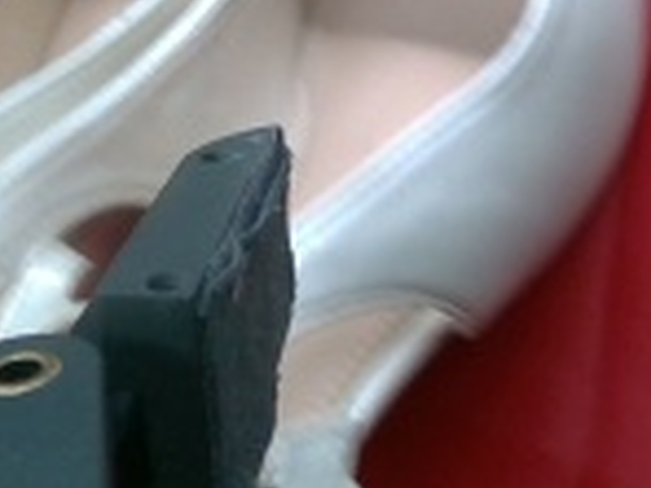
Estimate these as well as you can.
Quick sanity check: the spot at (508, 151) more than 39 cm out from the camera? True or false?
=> False
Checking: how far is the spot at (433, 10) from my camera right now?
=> 18.7 cm
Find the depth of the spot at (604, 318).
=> 17.9 cm
